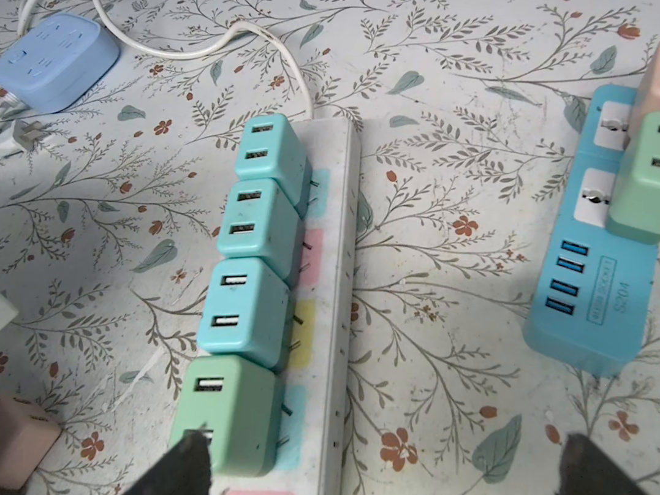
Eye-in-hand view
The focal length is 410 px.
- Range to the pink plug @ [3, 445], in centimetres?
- About 26.0 centimetres.
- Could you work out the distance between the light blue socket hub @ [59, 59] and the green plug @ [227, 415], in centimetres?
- About 40.1 centimetres.
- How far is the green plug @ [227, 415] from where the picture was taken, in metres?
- About 0.171 metres.
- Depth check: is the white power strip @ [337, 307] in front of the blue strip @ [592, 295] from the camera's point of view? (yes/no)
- No.
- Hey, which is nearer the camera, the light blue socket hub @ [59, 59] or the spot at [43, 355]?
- The spot at [43, 355].
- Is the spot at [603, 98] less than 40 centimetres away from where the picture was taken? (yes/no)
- Yes.
